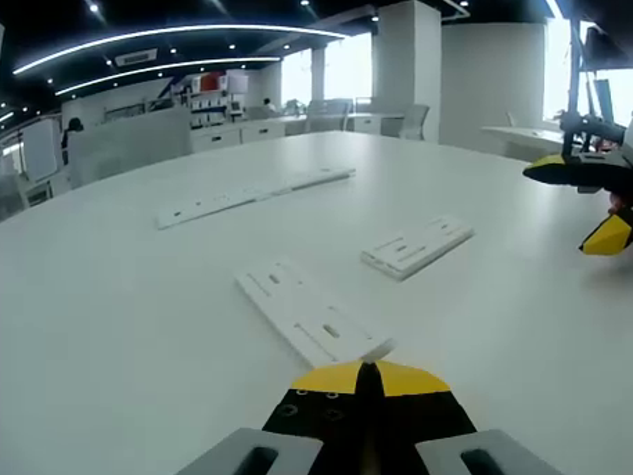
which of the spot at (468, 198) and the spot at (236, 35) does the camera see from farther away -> spot at (236, 35)
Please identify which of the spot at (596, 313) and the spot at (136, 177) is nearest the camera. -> spot at (596, 313)
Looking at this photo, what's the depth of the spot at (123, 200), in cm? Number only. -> 48.8
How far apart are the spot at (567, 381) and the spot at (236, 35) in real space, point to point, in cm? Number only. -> 678.0
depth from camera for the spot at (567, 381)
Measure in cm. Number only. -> 9.8
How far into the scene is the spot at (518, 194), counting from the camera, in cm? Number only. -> 39.1
